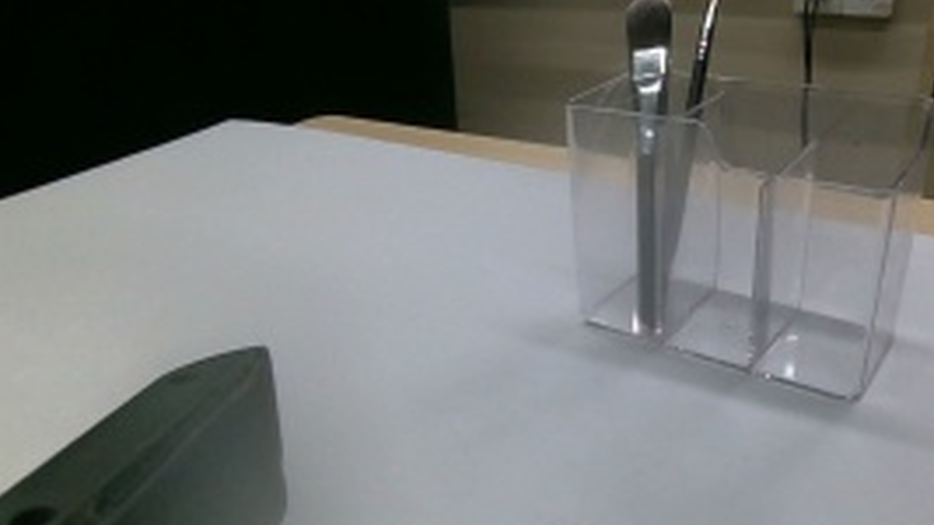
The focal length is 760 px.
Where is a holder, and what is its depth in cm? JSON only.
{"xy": [743, 197], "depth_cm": 26.9}
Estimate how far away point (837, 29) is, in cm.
137.1
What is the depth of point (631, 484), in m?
0.255
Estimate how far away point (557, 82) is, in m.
1.725
